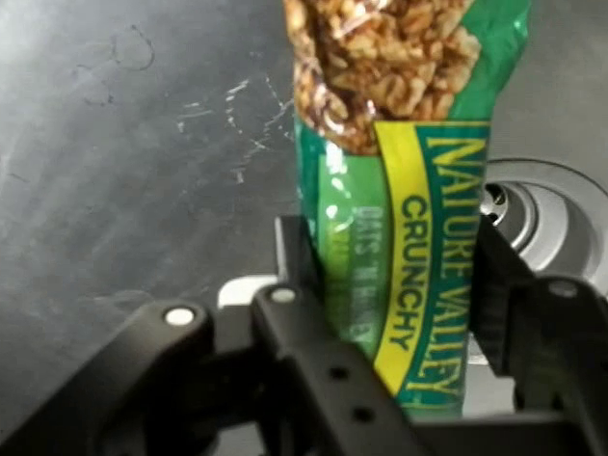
> Give me the depth of the green wrapped crunchy bar seen at (402, 38).
1: 275 mm
2: 129 mm
3: 590 mm
4: 60 mm
2
> Tell me how far into the scene the point at (40, 103) sits, measured from the camera.
1: 130 mm
2: 266 mm
2
> Let me know whether the sink floor seen at (66, 162) is farther from the camera than 400 mm.
1: Yes
2: No
2
> the depth at the point at (433, 66)?
1: 66 mm
2: 131 mm
3: 523 mm
4: 262 mm
2
> how far between the green wrapped crunchy bar seen at (402, 38) and the sink floor seen at (66, 162)
1: 193 mm
2: 394 mm
3: 808 mm
1
> What is the Euclidean distance between the point at (590, 120) and the point at (137, 455)?
1: 53 mm
2: 240 mm
3: 511 mm
4: 113 mm
2
> Tell me the distance between the camera and the point at (161, 175).
1: 165 mm
2: 289 mm
2
